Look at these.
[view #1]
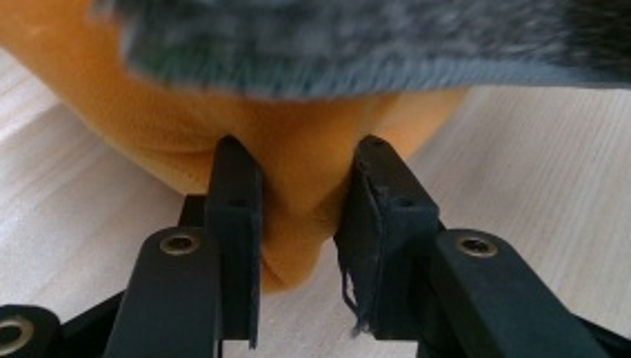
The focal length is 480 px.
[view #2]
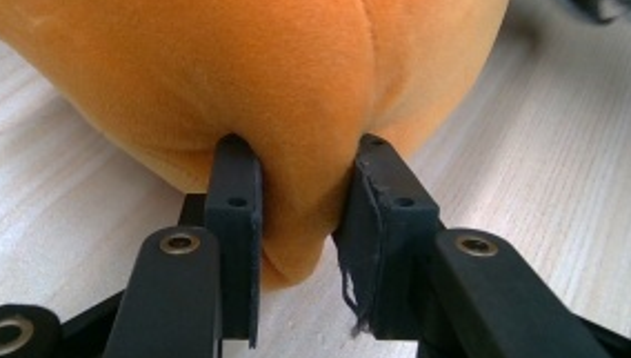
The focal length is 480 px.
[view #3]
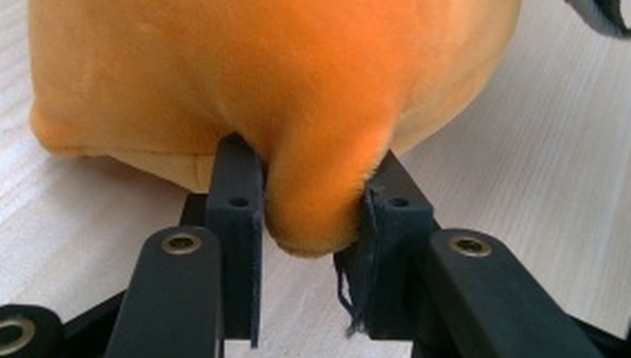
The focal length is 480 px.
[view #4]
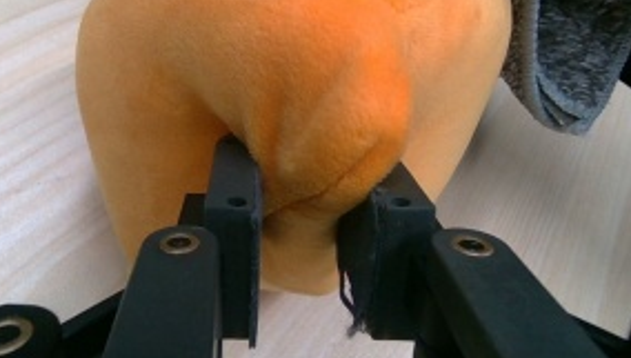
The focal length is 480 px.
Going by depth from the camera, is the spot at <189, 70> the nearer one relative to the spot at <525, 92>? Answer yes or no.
Yes.
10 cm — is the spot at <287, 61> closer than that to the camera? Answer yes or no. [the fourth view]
Yes.
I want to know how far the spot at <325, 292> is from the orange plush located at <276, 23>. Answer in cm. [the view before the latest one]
10.0
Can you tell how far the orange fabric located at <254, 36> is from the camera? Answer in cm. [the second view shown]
7.2
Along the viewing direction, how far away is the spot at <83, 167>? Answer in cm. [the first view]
13.6
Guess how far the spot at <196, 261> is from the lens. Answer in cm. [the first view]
6.5
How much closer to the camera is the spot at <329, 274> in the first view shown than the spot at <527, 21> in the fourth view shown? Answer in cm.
2.8
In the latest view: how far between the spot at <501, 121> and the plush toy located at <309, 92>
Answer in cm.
22.6
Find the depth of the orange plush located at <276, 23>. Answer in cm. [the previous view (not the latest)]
7.4
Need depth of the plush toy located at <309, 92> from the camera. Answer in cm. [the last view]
7.9
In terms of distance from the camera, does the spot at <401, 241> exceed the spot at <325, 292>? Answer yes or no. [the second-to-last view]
No.
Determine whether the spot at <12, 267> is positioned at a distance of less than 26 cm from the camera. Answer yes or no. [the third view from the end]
Yes.
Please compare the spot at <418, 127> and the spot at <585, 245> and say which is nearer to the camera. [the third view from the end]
spot at <418, 127>
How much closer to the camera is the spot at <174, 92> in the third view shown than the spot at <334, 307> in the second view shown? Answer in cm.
4.8
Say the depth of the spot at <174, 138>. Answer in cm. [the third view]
9.9
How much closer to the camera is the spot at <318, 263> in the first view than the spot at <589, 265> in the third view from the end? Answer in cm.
2.4
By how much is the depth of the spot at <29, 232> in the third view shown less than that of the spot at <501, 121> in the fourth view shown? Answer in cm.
15.2
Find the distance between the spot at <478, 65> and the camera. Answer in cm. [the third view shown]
10.2
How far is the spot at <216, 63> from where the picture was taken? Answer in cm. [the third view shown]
8.0
